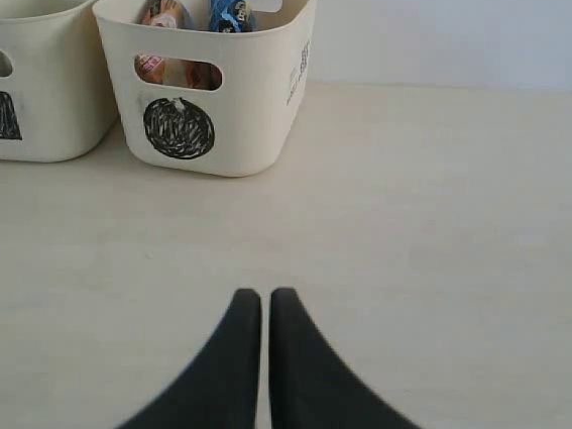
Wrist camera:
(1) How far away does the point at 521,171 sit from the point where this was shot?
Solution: 49.9cm
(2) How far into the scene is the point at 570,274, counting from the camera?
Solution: 38.7cm
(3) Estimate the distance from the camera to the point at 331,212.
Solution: 43.5cm
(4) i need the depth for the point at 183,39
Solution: 37.9cm
